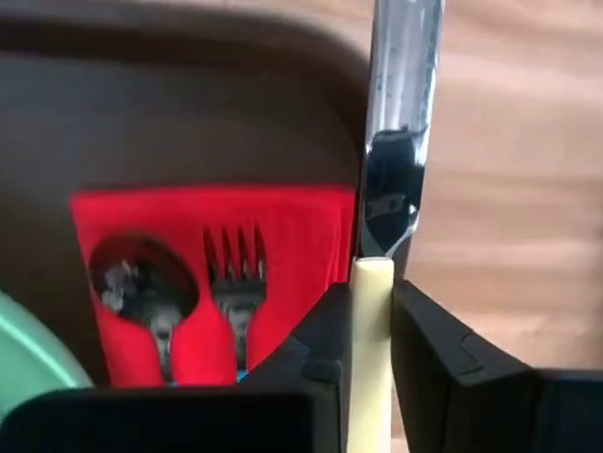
Is the red napkin at 302,215 within a radius of 5cm around the gripper fingertips?
1) Yes 2) No
2) No

Need to align with the blade at 405,50: what's my horizontal and vertical correction?
1) right 0.7cm / up 6.1cm 2) right 0.7cm / down 6.1cm
1) right 0.7cm / up 6.1cm

Are my fingertips within 20cm of the fork at 238,282?
1) No 2) Yes
2) Yes

